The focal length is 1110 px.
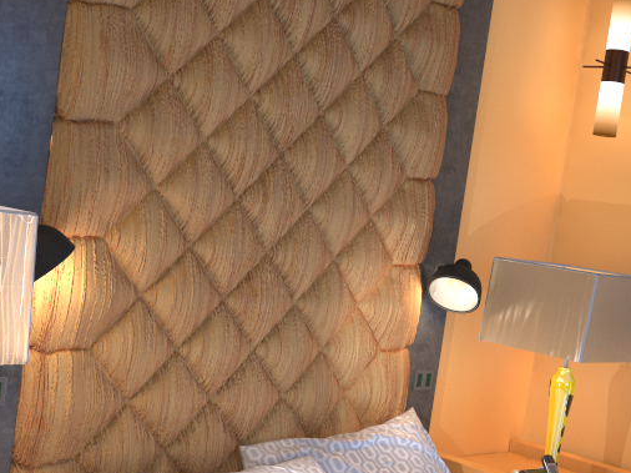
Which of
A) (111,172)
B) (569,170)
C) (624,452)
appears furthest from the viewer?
(569,170)

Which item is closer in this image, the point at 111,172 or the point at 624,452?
the point at 111,172

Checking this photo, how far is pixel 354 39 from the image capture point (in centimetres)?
343

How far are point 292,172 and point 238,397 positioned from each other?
2.26 ft

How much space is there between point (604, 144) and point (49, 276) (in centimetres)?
247

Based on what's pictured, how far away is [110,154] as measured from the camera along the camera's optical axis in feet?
9.28

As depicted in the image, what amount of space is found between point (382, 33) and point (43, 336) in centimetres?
145

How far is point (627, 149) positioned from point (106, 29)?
2.32m

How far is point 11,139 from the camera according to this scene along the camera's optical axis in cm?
268

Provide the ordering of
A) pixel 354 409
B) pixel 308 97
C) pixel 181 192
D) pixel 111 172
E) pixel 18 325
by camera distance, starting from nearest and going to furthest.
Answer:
pixel 18 325 → pixel 111 172 → pixel 181 192 → pixel 308 97 → pixel 354 409

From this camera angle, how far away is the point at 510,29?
13.5ft

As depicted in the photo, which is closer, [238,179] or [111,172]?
[111,172]

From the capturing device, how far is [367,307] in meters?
3.63

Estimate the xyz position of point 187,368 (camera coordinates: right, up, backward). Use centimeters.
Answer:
(-36, -37, -312)

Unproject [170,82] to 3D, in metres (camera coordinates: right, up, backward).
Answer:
(-0.39, 0.41, -2.97)

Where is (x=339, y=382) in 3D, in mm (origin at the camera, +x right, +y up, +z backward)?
(80, -478, -3605)

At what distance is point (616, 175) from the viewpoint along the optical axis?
14.2ft

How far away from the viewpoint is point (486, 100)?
408 centimetres

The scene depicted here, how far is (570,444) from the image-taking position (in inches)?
172

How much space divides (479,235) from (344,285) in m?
0.83

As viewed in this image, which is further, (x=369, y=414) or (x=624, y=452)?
(x=624, y=452)

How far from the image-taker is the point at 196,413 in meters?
3.18

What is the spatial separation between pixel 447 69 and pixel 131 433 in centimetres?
163
